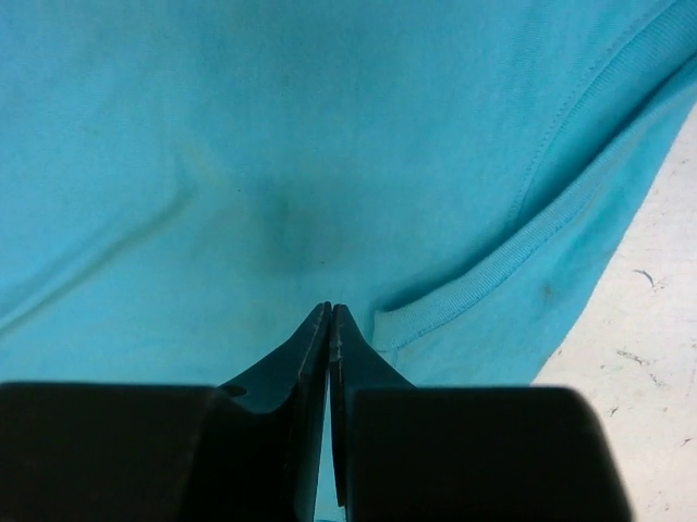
Query: farther from camera: the point at (x=484, y=46) or the point at (x=290, y=227)?
Result: The point at (x=290, y=227)
Query: What distance separates the point at (x=484, y=46) from the point at (x=48, y=144)? In cm, please.
Result: 16.0 centimeters
Query: How far from the point at (x=290, y=227) is the point at (x=180, y=311)? In cm, please.
Result: 6.9 centimeters
Query: Please tell me the depth of the point at (x=48, y=144) as seen from the camera. In cm, please.
Result: 15.8 centimeters
Query: Measure the straight-line distance from the point at (x=398, y=240) to the point at (x=225, y=263). In cm, please.
Result: 7.3 centimeters
Query: Check whether the distance from the camera to the point at (x=124, y=296) is below 30 centimeters. Answer yes or no.
Result: Yes
Query: What depth does the camera see the point at (x=398, y=240) at? In cm, please.
Result: 17.5 centimeters
